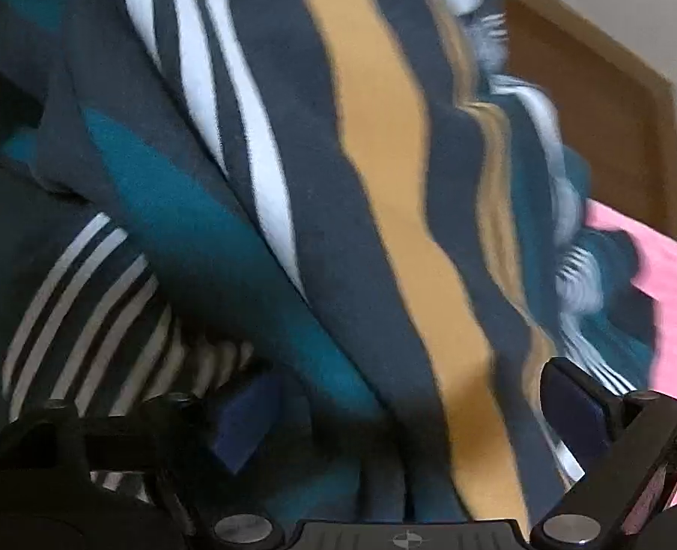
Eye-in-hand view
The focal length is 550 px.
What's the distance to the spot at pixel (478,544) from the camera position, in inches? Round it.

The depth is 2 inches.

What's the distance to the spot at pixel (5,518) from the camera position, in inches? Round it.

The depth is 2 inches.

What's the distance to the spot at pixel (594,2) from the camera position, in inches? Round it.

The depth is 53 inches.

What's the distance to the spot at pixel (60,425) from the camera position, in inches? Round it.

The depth is 3 inches.

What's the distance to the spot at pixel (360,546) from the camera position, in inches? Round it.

The depth is 2 inches.

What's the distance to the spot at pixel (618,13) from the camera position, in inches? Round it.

The depth is 53 inches.

